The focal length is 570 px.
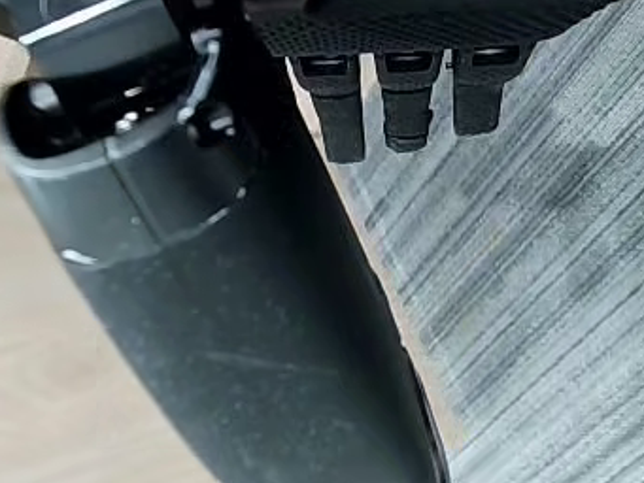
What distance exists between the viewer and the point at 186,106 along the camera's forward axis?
0.208 ft

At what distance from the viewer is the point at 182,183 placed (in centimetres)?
6.6

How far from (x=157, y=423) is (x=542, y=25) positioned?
0.43 metres

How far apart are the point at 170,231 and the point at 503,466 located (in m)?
0.72

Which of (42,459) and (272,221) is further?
(42,459)

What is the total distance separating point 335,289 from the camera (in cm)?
8.3

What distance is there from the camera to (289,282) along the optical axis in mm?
77

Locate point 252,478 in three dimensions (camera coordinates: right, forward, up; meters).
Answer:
(-0.011, 0.092, -0.037)

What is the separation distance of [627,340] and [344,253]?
61.5 cm

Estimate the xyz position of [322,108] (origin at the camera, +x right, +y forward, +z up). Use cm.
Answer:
(0.0, 14.5, 3.4)

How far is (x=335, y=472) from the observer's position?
0.09 metres

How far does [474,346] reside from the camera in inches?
27.90

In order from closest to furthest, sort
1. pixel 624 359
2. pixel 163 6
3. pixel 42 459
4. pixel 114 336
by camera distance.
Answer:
pixel 163 6, pixel 114 336, pixel 42 459, pixel 624 359

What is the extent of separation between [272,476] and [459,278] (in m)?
0.65

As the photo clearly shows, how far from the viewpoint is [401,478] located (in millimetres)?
91

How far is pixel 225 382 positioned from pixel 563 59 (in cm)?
64.5

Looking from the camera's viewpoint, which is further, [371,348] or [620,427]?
[620,427]

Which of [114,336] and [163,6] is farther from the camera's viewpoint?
[114,336]

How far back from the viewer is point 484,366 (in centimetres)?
70.4

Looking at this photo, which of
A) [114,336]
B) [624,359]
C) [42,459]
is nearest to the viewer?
[114,336]

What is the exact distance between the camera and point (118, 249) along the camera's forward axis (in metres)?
0.07

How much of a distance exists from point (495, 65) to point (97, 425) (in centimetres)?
39.8

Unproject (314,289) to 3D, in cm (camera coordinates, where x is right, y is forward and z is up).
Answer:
(-0.1, 8.0, -0.7)
